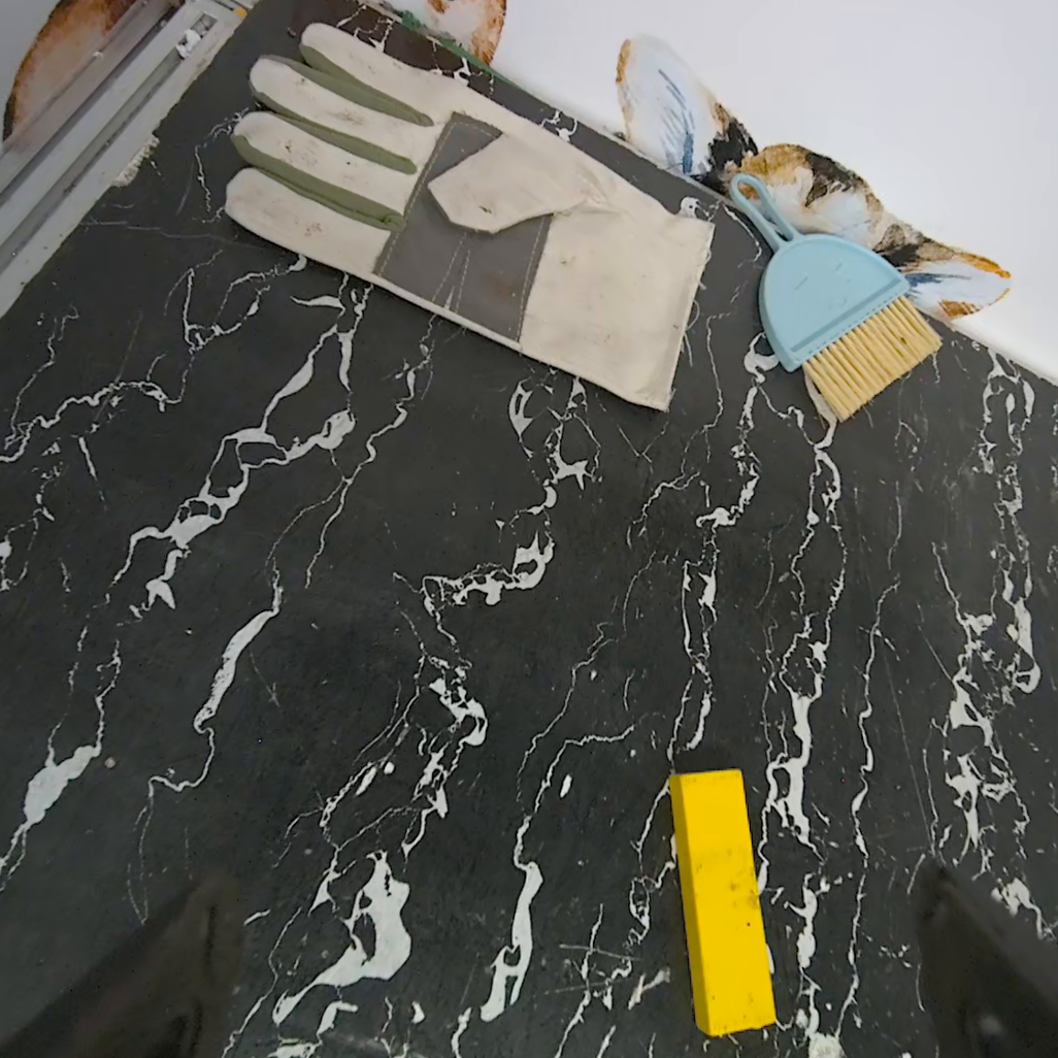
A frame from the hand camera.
The estimate for the length of the glove is 0.24 metres.
In the real scene, the glove @ x=402, y=179 and the light blue hand brush @ x=849, y=330 are separated by 0.27 metres, point to point.
Seen from the camera, the glove lies at a depth of 0.36 metres.
